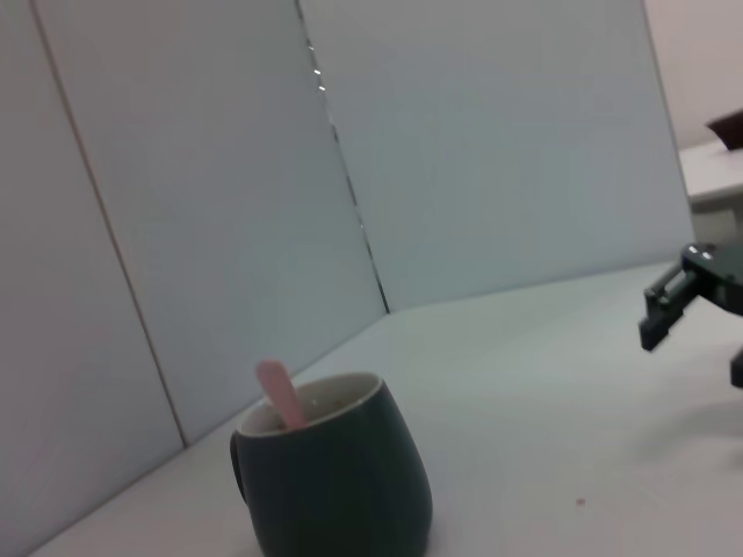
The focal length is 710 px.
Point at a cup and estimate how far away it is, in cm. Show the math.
Pixel: (337, 486)
Endpoints: (247, 505), (417, 454)
Size in pixels = √((417 - 247)² + (505 - 454)²) = 177 px
True size ≈ 8.7 cm
Depth = focal length · true size / size in pixels = 710 · 8.7 / 177 = 34.9 cm
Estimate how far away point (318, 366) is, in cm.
81.4
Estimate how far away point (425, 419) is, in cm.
54.3
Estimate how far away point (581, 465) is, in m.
0.398
